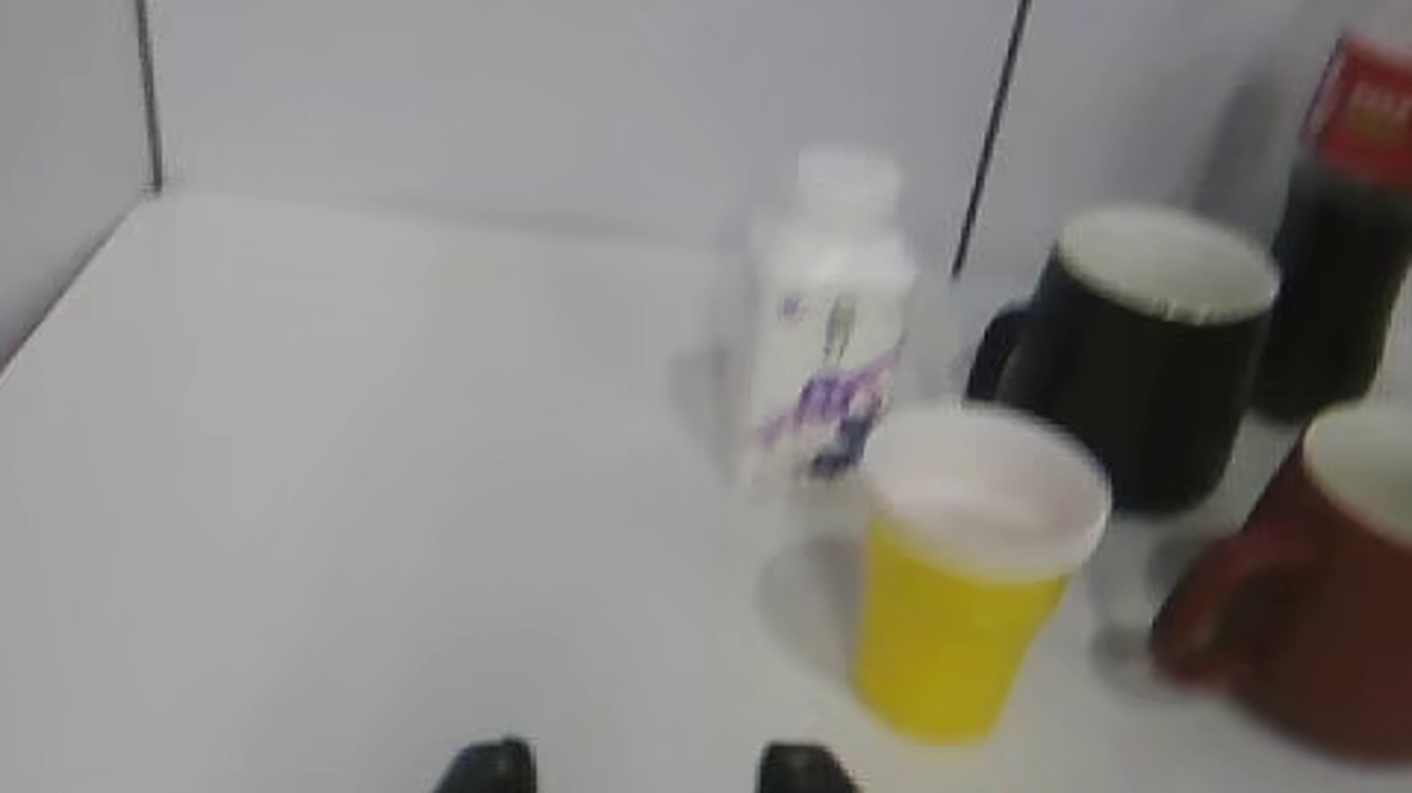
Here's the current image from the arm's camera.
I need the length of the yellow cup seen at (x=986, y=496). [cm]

~10.3 cm

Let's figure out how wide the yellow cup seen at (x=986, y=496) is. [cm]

~5.9 cm

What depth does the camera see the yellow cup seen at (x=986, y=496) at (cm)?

~45.8 cm

